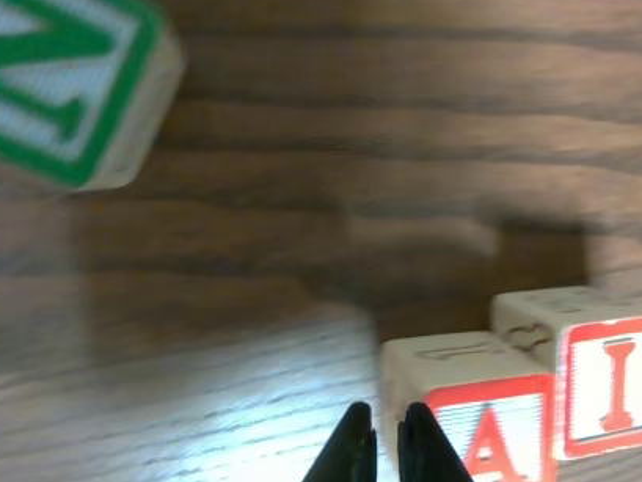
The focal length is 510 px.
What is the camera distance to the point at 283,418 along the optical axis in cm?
12.1

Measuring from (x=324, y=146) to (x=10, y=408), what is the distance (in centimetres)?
8.5

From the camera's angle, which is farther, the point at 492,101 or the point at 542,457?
the point at 492,101

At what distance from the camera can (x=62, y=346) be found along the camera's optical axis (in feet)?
0.37

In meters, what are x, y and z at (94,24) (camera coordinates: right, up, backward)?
(-0.032, 0.031, -0.078)

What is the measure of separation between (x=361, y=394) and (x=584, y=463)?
2.85 inches

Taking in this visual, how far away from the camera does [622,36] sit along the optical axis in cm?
12.3

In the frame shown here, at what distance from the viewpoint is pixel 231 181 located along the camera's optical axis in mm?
113

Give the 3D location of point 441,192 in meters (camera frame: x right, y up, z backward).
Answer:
(0.029, 0.012, -0.121)

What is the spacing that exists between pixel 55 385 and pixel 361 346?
0.07 meters

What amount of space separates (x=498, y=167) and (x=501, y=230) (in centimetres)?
1.6

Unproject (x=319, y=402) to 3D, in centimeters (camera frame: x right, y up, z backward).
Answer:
(0.0, -3.9, -12.2)

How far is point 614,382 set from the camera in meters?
0.10

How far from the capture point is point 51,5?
77 mm

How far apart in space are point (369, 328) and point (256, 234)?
35 mm

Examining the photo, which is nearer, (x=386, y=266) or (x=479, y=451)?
(x=479, y=451)

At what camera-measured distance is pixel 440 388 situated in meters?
0.09

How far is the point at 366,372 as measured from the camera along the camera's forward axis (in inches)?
4.85

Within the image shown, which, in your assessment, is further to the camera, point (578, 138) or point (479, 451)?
point (578, 138)

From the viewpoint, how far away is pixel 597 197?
0.13 m

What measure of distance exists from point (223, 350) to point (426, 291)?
0.05 m
